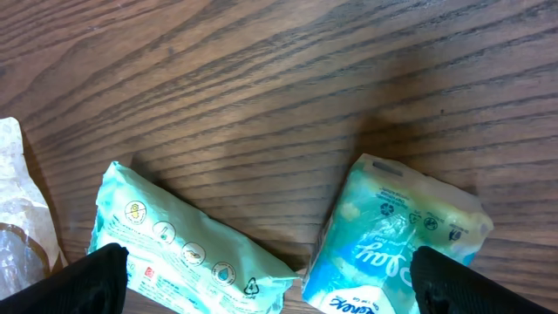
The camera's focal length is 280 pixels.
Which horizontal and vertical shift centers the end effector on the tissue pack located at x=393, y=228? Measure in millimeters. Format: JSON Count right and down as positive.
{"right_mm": 44, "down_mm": -3}

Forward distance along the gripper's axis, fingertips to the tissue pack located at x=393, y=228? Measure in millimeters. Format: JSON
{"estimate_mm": 13}

